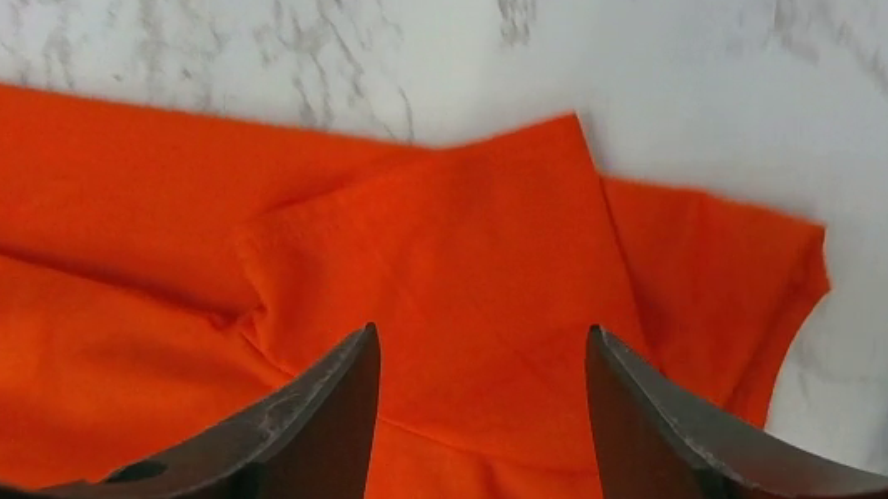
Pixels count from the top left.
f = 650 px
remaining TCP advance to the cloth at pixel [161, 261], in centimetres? 10.4 centimetres
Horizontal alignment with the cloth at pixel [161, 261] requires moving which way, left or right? left
